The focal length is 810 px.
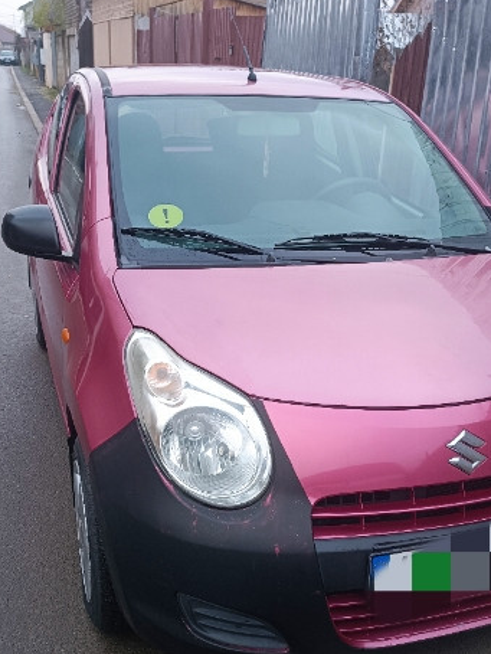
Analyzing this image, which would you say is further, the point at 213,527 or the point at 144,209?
the point at 144,209

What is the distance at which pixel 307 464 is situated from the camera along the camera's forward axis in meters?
1.97

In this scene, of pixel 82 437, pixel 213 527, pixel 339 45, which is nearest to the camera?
pixel 213 527

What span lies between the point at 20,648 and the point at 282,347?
136 cm

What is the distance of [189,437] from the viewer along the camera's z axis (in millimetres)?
2055

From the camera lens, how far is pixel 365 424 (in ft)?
6.59

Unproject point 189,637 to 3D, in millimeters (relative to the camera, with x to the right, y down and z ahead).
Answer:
(-146, 803, 2056)

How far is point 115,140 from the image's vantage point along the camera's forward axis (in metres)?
3.18

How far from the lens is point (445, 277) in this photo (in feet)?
8.92

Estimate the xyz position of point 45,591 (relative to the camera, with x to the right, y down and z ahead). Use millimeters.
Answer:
(-722, 955, 2908)

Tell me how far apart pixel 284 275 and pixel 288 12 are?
7.36 metres

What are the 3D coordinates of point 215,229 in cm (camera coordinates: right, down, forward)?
(-11, -34, 291)

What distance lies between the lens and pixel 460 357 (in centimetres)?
223

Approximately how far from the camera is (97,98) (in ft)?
11.4

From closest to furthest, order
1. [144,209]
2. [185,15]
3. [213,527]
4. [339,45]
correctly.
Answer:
1. [213,527]
2. [144,209]
3. [339,45]
4. [185,15]

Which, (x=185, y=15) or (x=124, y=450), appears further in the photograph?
(x=185, y=15)

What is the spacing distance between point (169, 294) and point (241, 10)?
14.9 metres

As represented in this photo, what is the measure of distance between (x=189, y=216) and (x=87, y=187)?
42 cm

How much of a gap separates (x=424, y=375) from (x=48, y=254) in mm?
1526

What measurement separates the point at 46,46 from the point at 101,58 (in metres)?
21.8

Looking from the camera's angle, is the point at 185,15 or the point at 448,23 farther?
the point at 185,15

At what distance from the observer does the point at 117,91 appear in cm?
351

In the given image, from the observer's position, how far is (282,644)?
80.1 inches
